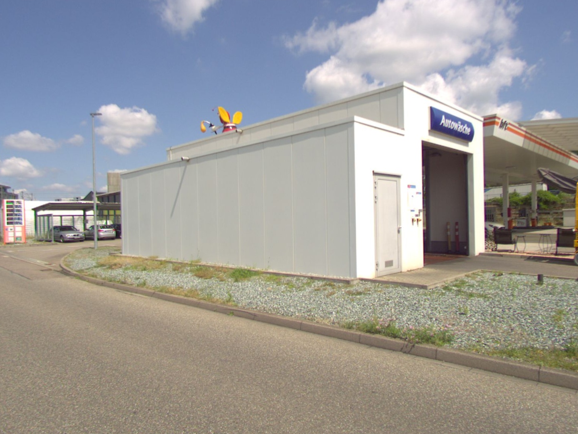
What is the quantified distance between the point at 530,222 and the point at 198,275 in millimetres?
38561

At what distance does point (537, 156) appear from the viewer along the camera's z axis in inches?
945

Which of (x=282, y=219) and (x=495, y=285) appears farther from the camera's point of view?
(x=282, y=219)

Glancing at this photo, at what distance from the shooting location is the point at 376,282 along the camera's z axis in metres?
7.82

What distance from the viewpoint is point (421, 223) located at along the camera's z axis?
1017cm

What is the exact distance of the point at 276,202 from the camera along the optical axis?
9.80 m

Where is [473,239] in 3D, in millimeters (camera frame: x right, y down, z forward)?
(5878, 685, 12973)

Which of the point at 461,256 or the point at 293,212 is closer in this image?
the point at 293,212

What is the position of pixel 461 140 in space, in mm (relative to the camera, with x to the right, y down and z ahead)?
(5132, -2219, 12120)

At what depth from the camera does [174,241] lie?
519 inches

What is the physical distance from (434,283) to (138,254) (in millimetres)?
11008

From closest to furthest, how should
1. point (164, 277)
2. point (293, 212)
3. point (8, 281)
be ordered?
1. point (293, 212)
2. point (164, 277)
3. point (8, 281)

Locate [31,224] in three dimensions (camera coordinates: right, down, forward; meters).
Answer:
(-26.48, 0.73, 40.76)

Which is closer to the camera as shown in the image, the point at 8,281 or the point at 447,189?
the point at 8,281

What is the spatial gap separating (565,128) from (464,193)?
10673 millimetres

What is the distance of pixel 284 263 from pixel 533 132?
1825cm

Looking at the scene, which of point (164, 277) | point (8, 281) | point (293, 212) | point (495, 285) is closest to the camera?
point (495, 285)

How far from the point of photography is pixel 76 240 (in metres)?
33.7

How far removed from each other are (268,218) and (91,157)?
52.4 ft

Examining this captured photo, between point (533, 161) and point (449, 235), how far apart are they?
1614cm

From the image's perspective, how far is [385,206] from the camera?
8.96 meters

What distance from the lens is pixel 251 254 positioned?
10.5m

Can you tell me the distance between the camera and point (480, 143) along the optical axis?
13.4 meters
